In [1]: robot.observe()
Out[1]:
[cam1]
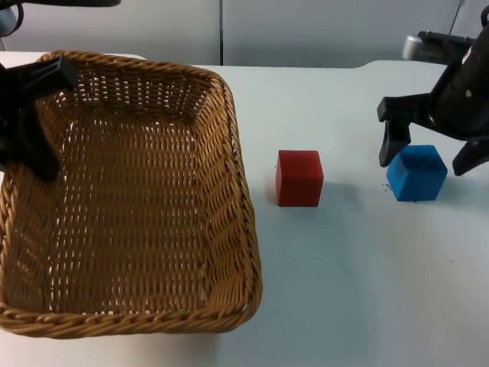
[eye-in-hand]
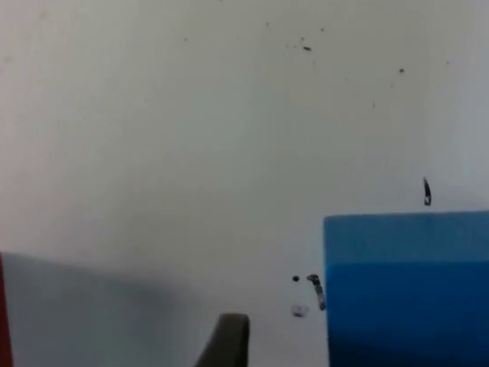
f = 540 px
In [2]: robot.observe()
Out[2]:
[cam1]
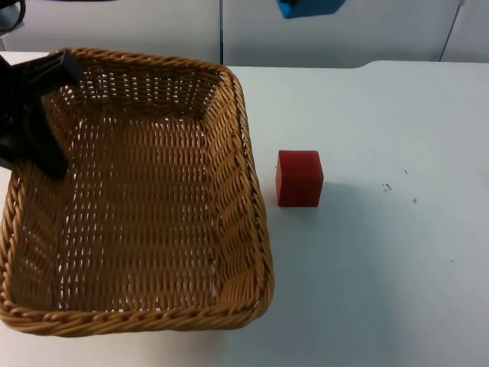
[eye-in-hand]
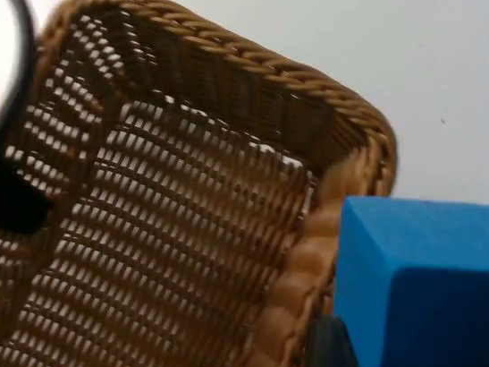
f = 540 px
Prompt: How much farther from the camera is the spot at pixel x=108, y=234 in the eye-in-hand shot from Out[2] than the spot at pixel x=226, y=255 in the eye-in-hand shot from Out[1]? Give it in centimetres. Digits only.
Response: 23

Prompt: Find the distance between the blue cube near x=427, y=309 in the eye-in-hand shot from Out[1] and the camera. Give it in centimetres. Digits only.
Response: 11

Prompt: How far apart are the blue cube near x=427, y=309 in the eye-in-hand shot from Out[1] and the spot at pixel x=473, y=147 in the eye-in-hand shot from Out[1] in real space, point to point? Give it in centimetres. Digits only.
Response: 6

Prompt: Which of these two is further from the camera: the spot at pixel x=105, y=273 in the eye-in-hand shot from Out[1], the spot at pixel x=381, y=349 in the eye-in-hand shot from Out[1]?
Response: spot at pixel x=105, y=273 in the eye-in-hand shot from Out[1]

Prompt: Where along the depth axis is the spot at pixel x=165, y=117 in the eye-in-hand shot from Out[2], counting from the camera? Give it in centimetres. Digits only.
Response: 42

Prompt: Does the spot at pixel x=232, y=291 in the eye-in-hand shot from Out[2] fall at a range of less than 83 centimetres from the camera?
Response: Yes.

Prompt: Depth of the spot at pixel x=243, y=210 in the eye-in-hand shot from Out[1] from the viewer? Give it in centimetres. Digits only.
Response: 16

